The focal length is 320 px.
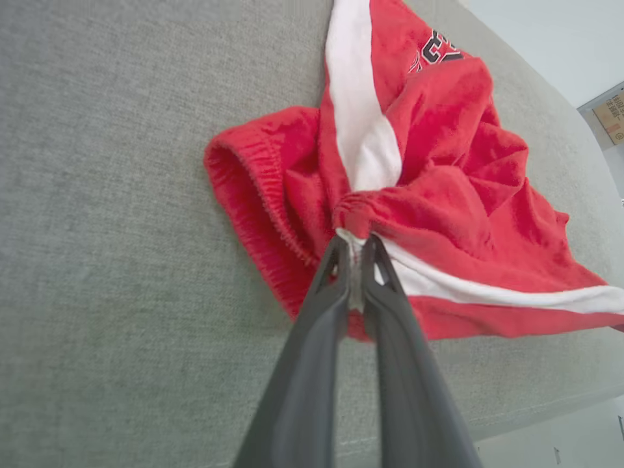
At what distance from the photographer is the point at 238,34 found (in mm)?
161

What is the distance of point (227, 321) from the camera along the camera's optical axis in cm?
13.5

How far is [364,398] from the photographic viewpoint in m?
0.162

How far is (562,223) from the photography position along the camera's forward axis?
0.263 m

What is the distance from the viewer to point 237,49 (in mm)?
158

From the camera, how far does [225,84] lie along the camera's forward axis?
0.151 m

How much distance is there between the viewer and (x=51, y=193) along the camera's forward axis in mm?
113

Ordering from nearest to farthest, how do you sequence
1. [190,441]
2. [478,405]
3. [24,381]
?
[24,381] → [190,441] → [478,405]

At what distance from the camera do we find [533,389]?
0.234m

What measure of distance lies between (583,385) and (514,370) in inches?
4.91

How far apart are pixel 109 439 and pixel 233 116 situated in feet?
0.444

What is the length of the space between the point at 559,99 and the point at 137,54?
596 millimetres

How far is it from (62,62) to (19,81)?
16 mm

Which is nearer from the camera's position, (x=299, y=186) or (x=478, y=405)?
(x=299, y=186)

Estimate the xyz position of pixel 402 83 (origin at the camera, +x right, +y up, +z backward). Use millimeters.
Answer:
(59, 99, -198)

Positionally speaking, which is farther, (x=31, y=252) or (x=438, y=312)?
(x=438, y=312)

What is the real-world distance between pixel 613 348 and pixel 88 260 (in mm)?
471

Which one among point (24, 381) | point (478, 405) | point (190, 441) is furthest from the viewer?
point (478, 405)

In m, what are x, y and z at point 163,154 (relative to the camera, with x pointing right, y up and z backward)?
(-0.060, 0.032, -0.132)

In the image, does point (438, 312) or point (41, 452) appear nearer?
point (41, 452)

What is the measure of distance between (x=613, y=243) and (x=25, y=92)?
565 millimetres

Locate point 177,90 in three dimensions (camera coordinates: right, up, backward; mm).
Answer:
(-58, 62, -139)

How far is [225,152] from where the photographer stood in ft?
0.444
